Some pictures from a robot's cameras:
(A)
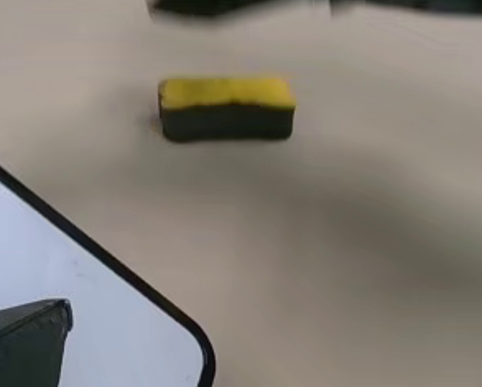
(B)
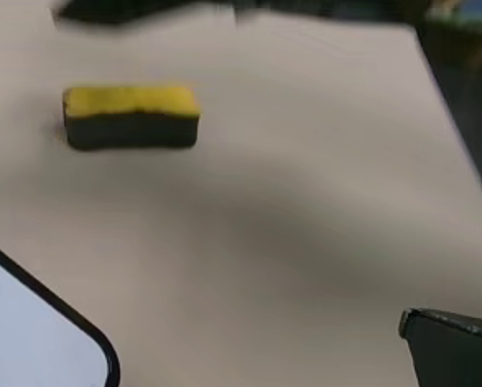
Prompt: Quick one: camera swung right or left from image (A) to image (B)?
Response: Right.

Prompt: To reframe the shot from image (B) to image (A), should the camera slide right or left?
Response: Left.

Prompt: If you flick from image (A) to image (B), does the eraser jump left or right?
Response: Left.

